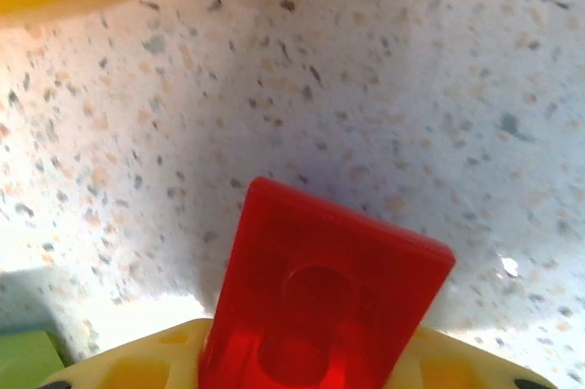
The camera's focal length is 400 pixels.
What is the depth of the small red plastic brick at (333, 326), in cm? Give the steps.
Physical size ≈ 3.0 cm
Opposite edges: (223, 285), (401, 351)
Size in pixels = √((401 - 223)² + (351 - 285)²) = 190 px
Depth = focal length × physical size / size in pixels = 400 × 3.0 / 190 = 6.3 cm
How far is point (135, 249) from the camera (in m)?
0.10
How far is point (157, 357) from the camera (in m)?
0.07
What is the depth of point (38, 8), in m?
0.08
